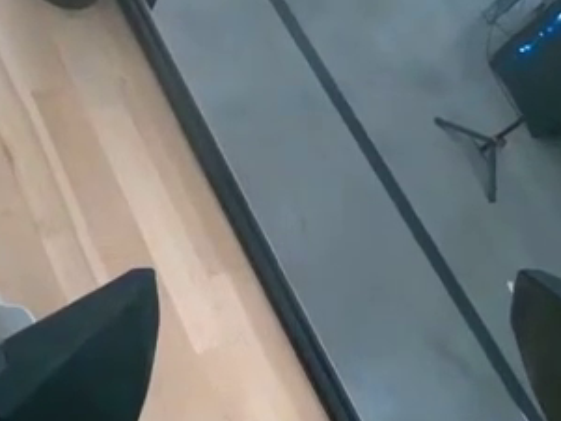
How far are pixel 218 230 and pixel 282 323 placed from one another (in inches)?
4.69

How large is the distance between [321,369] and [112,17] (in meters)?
0.472

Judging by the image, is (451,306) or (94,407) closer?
(94,407)

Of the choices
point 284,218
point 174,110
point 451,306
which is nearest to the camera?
point 174,110

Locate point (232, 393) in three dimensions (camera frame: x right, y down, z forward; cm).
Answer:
(-4.6, 17.2, 56.6)

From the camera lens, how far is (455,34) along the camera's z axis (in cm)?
294.6

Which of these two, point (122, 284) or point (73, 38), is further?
point (73, 38)

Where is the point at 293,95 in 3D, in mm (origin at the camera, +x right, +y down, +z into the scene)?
(45, -407, 2150)

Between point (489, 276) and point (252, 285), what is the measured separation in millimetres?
1754

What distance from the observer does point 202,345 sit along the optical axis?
57.5cm

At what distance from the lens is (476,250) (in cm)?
222.8

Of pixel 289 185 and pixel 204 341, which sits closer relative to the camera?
pixel 204 341

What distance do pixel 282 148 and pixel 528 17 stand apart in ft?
5.888

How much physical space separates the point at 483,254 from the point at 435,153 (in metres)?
0.439

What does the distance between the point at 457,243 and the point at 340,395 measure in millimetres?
1696

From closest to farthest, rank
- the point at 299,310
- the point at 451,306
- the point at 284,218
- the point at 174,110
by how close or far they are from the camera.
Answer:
the point at 299,310 → the point at 174,110 → the point at 284,218 → the point at 451,306

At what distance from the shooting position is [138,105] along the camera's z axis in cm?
67.4

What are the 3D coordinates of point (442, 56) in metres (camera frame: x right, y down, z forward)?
(0.743, -0.707, 2.782)

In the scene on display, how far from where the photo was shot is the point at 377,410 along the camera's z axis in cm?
167.7

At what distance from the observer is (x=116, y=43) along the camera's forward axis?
0.701 metres

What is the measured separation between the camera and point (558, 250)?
249.2cm

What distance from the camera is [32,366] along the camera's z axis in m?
0.071

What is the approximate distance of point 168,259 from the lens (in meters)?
0.600
